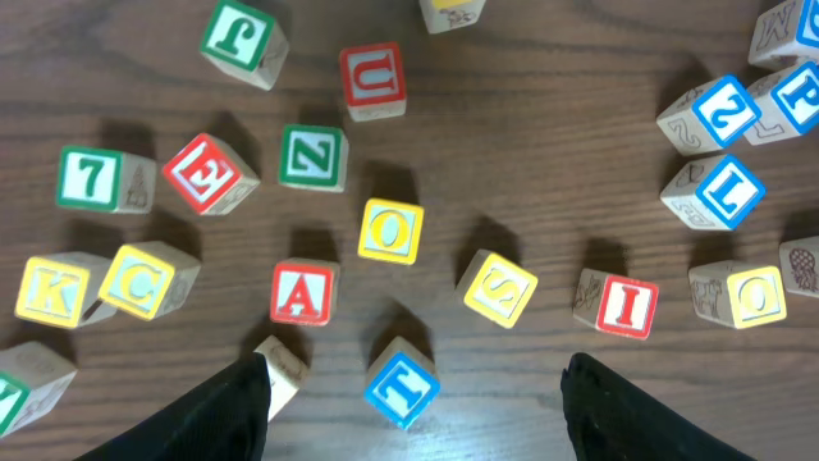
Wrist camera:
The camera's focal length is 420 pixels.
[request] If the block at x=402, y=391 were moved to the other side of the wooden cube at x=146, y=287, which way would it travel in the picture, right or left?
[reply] left
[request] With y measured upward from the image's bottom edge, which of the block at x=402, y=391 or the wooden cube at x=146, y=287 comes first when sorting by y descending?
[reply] the wooden cube
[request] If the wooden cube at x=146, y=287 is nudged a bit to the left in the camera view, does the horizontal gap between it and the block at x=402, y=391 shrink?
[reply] no
